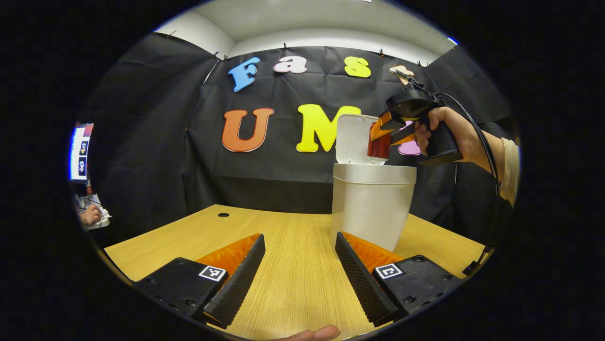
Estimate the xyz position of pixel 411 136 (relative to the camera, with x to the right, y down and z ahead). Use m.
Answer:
(0.222, -0.086, 0.231)

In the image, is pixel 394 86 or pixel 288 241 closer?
pixel 288 241

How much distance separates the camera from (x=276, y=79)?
27.90 inches

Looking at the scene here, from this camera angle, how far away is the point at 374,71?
2.344 ft

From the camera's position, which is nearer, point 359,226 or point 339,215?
point 359,226

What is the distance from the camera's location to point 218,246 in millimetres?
321

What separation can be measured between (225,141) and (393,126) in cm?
73.3

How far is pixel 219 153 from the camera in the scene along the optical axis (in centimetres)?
69.6

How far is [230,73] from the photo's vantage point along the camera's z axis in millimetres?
689

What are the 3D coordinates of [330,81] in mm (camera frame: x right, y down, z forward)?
(174, -614, 713)

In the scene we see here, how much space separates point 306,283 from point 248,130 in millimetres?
748

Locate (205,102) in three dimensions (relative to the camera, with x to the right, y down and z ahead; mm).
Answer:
(-559, -488, 668)

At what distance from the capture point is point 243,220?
0.535 metres

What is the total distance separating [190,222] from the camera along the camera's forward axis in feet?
1.398

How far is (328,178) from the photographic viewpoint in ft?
2.245

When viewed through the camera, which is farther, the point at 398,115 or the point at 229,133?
the point at 229,133

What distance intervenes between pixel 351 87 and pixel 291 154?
22.96 inches

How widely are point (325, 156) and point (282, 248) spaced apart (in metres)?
0.497

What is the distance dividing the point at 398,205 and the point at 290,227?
380 mm

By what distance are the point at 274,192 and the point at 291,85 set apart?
66.1 cm

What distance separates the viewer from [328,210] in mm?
696

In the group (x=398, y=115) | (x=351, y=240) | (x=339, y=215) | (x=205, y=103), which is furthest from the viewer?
(x=205, y=103)

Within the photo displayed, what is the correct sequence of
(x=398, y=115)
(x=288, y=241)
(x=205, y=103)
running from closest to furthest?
(x=398, y=115) → (x=288, y=241) → (x=205, y=103)
